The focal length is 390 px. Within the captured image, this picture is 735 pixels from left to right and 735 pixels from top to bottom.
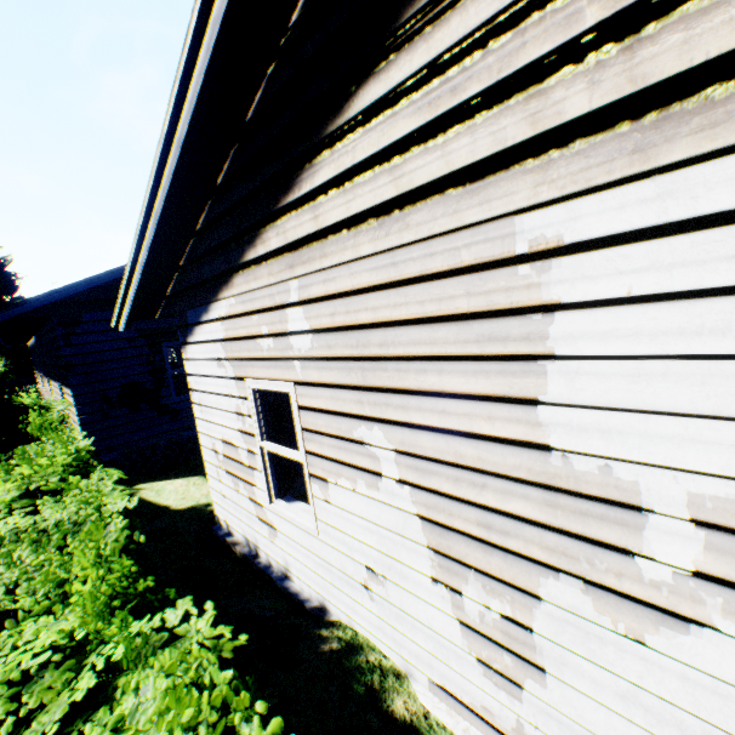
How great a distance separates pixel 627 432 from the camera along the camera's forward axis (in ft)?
5.62

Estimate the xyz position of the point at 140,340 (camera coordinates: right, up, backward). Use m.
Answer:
(-5.78, 0.69, -9.86)

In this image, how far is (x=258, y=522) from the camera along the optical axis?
5017mm

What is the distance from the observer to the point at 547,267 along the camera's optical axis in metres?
1.83

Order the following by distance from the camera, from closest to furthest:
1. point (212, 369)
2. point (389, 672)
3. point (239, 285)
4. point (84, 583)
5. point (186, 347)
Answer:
1. point (84, 583)
2. point (389, 672)
3. point (239, 285)
4. point (212, 369)
5. point (186, 347)

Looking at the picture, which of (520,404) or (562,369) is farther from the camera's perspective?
(520,404)

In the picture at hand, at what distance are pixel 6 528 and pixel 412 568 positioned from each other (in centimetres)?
301

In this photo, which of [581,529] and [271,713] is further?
[271,713]

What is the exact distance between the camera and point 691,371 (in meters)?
1.51

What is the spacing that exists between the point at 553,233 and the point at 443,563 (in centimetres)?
221

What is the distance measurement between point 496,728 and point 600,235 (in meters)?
3.17

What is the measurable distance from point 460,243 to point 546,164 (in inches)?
21.1

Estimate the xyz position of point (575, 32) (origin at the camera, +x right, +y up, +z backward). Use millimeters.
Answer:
(840, 1353, -1588)

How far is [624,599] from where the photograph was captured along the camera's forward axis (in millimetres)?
1854

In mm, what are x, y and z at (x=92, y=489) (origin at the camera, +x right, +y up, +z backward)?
(-2236, -994, -3141)

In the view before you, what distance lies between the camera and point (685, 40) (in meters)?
1.36

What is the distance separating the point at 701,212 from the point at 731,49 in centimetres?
50

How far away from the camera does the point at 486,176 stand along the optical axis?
6.44 ft

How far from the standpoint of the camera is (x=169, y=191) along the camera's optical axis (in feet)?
12.3

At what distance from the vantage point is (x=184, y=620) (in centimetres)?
374

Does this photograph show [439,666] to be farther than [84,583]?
Yes

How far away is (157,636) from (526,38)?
10.9ft

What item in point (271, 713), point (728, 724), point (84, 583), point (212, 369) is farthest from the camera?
point (212, 369)
